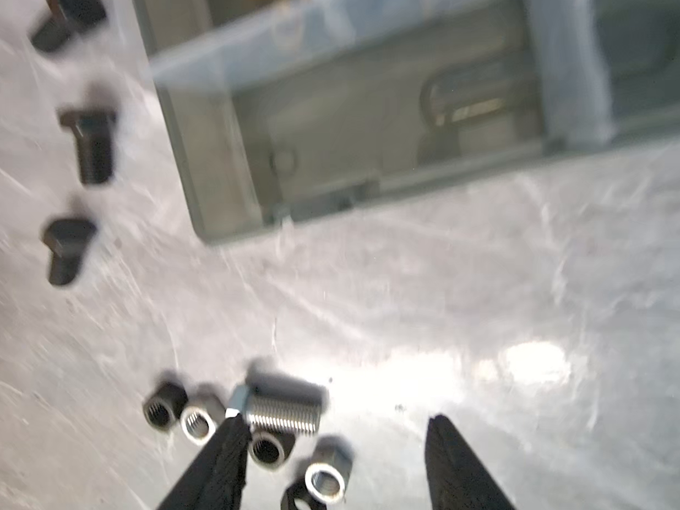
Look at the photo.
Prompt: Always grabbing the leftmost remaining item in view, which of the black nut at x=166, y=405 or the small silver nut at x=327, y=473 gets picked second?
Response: the small silver nut

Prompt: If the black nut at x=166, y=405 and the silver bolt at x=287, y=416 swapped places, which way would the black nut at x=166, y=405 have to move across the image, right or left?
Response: right

